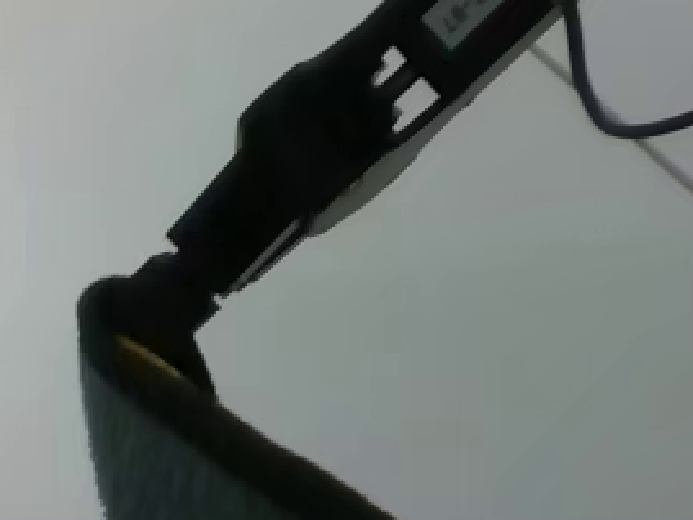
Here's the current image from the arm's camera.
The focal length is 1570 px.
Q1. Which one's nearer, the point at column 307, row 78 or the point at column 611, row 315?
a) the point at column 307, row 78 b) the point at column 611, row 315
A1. a

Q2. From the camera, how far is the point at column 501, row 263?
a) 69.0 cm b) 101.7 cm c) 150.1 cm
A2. a

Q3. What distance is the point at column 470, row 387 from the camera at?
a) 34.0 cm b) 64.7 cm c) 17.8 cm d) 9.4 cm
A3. b

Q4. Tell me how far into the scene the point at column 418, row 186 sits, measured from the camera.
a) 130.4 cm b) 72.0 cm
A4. b

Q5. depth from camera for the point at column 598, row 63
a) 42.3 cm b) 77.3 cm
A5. b

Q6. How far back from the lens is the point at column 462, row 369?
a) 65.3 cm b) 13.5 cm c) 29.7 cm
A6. a

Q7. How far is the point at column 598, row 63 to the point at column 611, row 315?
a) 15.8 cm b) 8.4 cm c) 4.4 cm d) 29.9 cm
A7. a

